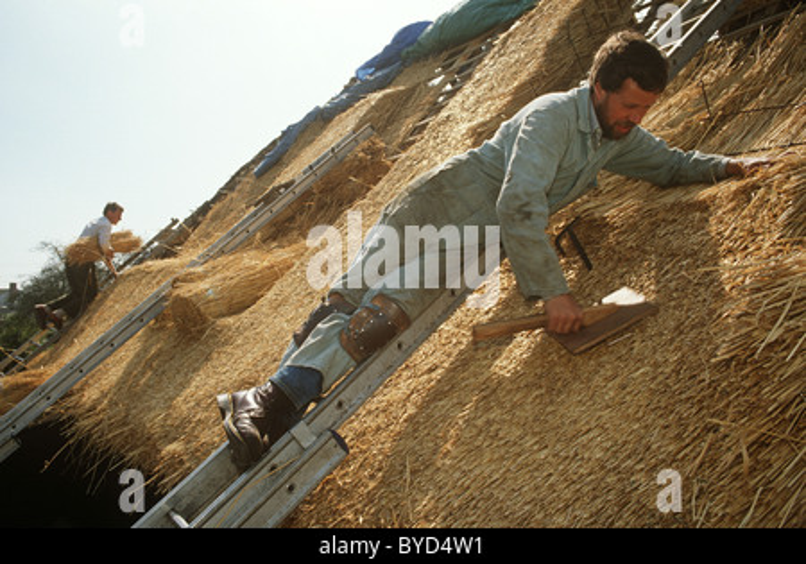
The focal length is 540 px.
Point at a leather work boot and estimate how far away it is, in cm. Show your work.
Position in the image: (255, 421)
Opposite edges: (231, 455), (278, 389)
Size in the image = sqrt((278 - 231)^2 + (455 - 389)^2) = 81 px
Actual size: about 23.2 cm
Distance from the camera = focal length * actual size / size in the image = 540 * 23.2 / 81 = 154.7 cm
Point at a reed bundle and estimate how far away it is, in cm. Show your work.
Position in the image: (224, 287)
Opposite edges: (167, 316), (300, 249)
Size in the image = sqrt((300 - 167)^2 + (316 - 249)^2) = 149 px
Actual size: about 92.1 cm
Distance from the camera = focal length * actual size / size in the image = 540 * 92.1 / 149 = 333.8 cm
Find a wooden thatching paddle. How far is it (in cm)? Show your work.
Position in the image: (591, 323)
Opposite edges: (473, 339), (656, 310)
Size in the image = sqrt((656 - 473)^2 + (339 - 310)^2) = 185 px
Actual size: about 47.0 cm
Distance from the camera = focal length * actual size / size in the image = 540 * 47.0 / 185 = 137.2 cm
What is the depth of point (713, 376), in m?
1.159
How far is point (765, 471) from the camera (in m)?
1.035
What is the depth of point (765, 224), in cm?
129.6
